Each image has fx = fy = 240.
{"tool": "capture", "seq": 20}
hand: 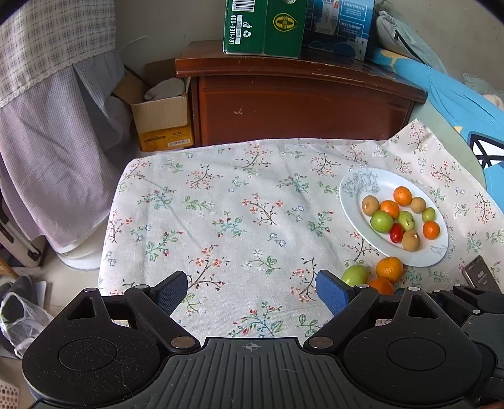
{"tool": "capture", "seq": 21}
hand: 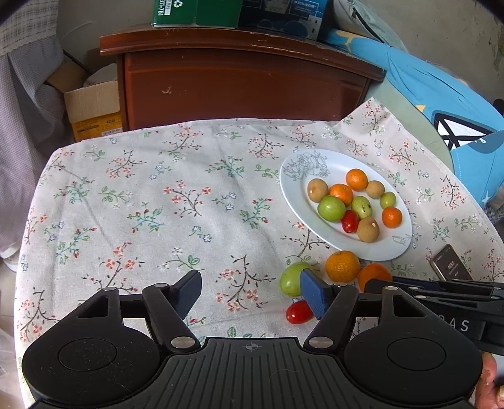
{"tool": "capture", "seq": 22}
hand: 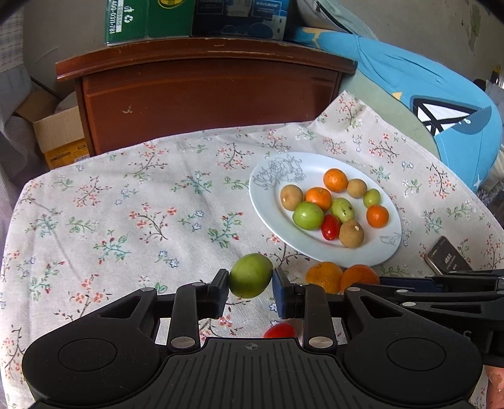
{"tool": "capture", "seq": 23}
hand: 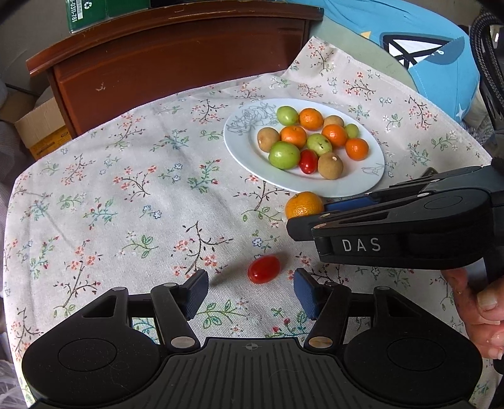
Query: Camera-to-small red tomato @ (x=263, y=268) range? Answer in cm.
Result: Seen from the camera, the small red tomato @ (x=263, y=268) lies at a depth of 17.0 centimetres.
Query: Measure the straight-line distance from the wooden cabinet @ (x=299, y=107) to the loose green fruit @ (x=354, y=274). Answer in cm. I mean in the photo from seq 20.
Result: The actual distance between the wooden cabinet @ (x=299, y=107) and the loose green fruit @ (x=354, y=274) is close to 28.9 centimetres.
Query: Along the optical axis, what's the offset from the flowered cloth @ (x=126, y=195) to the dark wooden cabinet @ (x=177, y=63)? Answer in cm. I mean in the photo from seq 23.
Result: Compared with the flowered cloth @ (x=126, y=195), the dark wooden cabinet @ (x=177, y=63) is farther from the lens by 6.7 centimetres.
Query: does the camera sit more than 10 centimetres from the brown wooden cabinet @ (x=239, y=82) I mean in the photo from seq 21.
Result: yes
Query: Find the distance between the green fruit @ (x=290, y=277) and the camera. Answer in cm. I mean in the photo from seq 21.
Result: The green fruit @ (x=290, y=277) has a depth from the camera of 19.2 centimetres.
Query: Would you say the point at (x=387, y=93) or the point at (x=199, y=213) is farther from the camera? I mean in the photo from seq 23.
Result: Between the point at (x=387, y=93) and the point at (x=199, y=213), the more distant from the lens is the point at (x=387, y=93).
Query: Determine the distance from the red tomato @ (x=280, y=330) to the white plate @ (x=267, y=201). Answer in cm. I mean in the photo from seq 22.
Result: The real-world distance between the red tomato @ (x=280, y=330) and the white plate @ (x=267, y=201) is approximately 14.3 centimetres.
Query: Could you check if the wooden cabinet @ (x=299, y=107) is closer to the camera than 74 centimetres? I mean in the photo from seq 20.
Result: yes
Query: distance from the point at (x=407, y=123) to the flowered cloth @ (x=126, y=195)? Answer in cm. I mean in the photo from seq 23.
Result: The vector from the point at (x=407, y=123) to the flowered cloth @ (x=126, y=195) has a length of 39.5 centimetres.
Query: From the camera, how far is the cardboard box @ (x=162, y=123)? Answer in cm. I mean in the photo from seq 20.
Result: The depth of the cardboard box @ (x=162, y=123) is 45.6 centimetres.
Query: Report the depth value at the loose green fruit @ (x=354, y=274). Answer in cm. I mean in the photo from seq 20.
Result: The camera is separated from the loose green fruit @ (x=354, y=274) by 22.7 centimetres.
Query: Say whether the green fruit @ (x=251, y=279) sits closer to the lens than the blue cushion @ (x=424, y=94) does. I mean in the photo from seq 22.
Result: yes
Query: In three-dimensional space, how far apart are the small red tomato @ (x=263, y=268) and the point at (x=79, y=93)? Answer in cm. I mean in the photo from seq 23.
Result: Between the small red tomato @ (x=263, y=268) and the point at (x=79, y=93), the distance is 33.8 centimetres.
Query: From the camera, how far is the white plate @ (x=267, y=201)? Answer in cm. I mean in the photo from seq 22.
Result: The distance between the lens and the white plate @ (x=267, y=201) is 25.9 centimetres.
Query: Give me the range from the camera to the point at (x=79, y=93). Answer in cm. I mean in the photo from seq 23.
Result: Along the camera's viewing axis, the point at (x=79, y=93) is 23.3 centimetres out.
